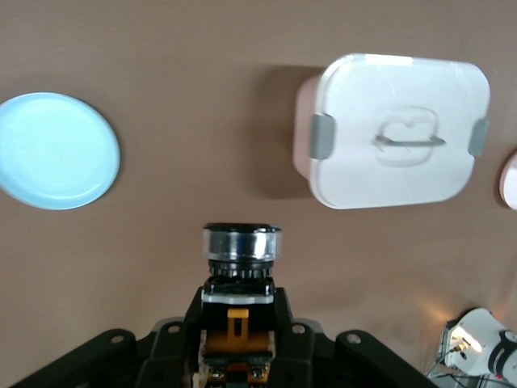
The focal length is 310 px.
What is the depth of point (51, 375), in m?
0.09
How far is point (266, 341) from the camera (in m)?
0.13
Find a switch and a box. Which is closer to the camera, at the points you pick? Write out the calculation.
Switch: pixel (237, 321), depth ≈ 13.0 cm
Box: pixel (400, 128), depth ≈ 50.4 cm
Depths: 13.0 < 50.4
Closer to the camera: switch
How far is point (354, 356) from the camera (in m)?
0.10
